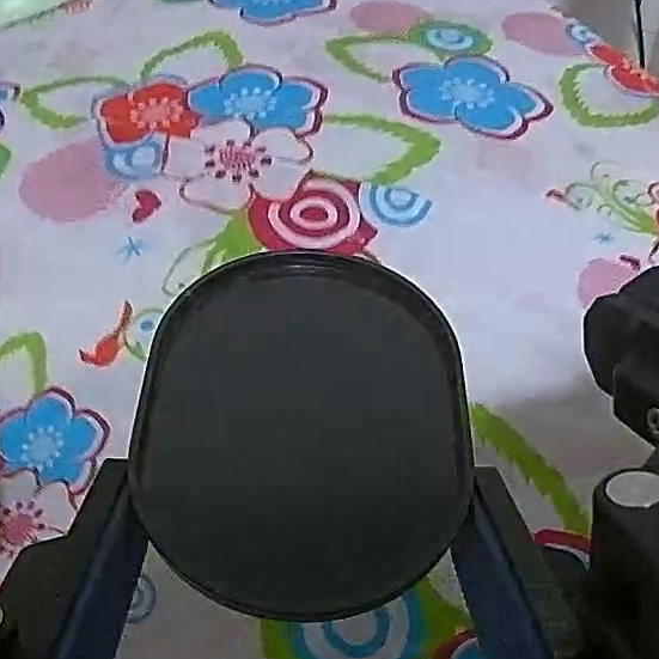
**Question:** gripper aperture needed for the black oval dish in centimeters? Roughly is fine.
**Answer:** 6 centimetres

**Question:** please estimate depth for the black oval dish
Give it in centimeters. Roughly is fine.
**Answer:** 12 centimetres

